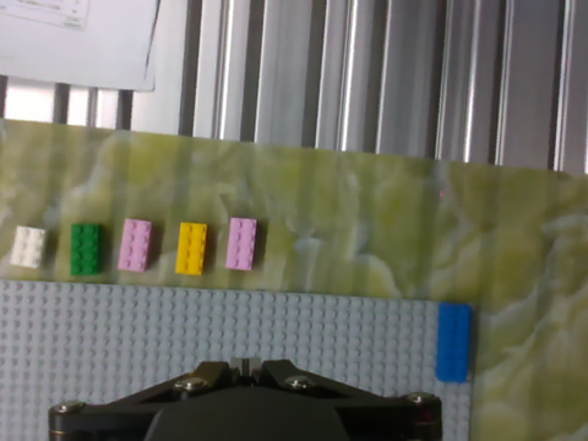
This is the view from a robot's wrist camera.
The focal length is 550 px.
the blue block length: 4.7 cm.
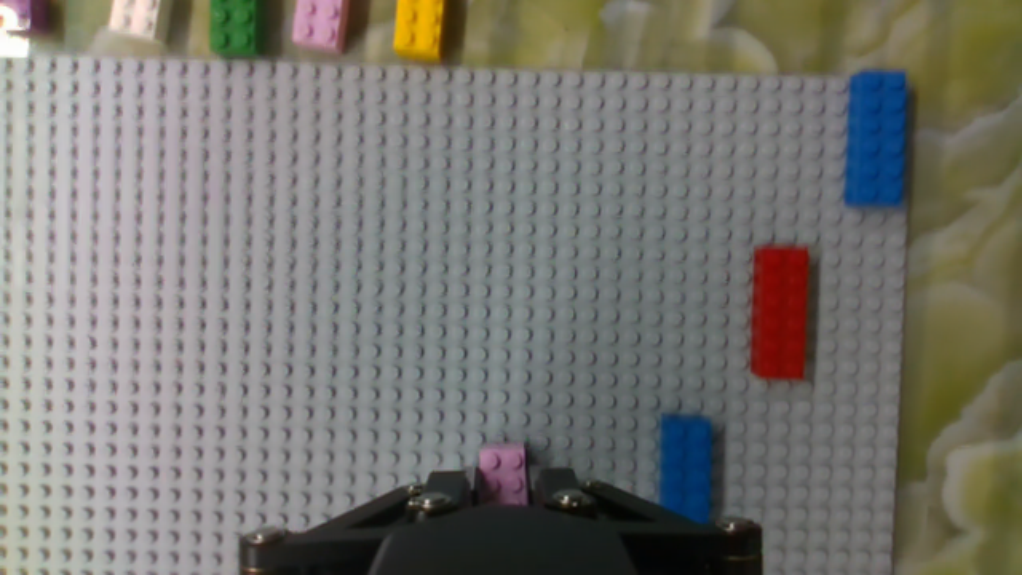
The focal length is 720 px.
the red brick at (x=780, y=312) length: 4.5 cm.
